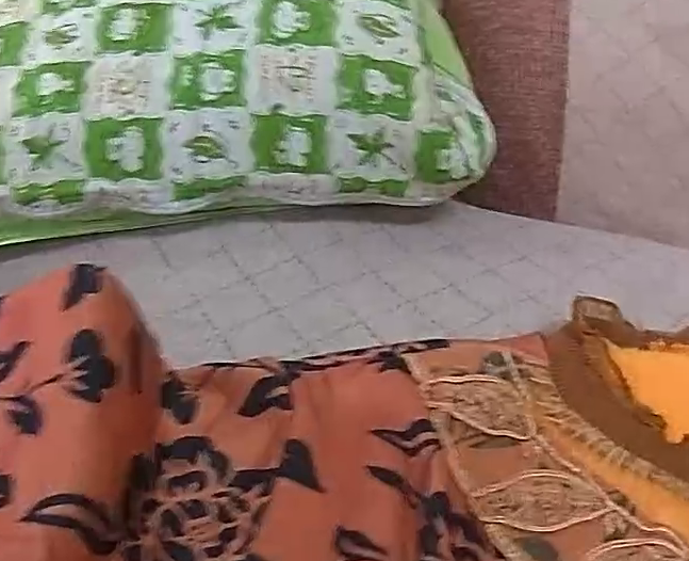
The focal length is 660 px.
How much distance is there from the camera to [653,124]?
0.45 m

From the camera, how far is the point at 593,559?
0.20m

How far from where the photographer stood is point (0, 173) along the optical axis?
0.34 meters

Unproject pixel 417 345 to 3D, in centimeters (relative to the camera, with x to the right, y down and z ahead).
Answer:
(3.2, 2.8, 28.2)

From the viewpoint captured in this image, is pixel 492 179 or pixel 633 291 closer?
pixel 633 291

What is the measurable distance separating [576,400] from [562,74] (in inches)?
11.72

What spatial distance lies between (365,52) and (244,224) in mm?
131

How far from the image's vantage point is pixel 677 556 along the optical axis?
7.88 inches

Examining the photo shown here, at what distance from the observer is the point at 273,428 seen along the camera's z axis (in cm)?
24.5

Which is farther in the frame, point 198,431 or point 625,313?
point 625,313

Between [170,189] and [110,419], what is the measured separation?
20.2cm

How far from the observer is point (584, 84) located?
1.515 ft

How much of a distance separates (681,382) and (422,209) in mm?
226

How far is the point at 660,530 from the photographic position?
210mm

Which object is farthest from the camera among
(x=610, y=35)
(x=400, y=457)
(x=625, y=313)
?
(x=610, y=35)

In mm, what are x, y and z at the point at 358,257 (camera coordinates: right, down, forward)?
(8, -14, 390)

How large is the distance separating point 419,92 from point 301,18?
3.17 inches

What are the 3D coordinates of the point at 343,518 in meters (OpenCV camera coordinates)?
(-0.001, 0.077, 0.203)

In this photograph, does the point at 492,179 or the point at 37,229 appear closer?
the point at 37,229

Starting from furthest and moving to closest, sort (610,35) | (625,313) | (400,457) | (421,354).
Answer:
(610,35) → (625,313) → (421,354) → (400,457)

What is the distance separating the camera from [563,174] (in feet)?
1.57

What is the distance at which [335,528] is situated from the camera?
200 millimetres

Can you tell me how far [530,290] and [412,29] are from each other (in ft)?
0.57
